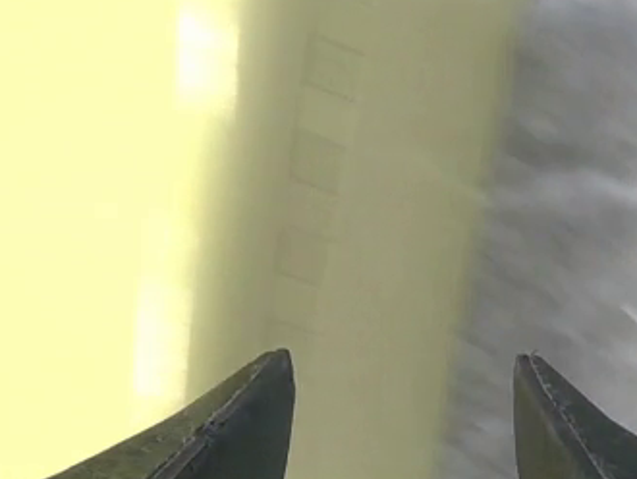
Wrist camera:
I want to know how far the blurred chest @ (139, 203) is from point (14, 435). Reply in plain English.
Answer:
Around 79mm, point to point.
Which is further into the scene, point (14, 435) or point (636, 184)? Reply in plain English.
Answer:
Point (636, 184) is farther.
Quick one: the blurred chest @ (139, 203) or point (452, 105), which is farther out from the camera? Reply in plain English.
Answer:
The more distant is point (452, 105).
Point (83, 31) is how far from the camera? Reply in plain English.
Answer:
I'd estimate 214mm.
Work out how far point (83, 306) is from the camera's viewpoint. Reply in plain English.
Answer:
Its depth is about 212mm.
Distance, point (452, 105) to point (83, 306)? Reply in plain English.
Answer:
About 157mm, straight-line.
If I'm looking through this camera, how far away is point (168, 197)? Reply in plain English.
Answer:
Approximately 199mm.
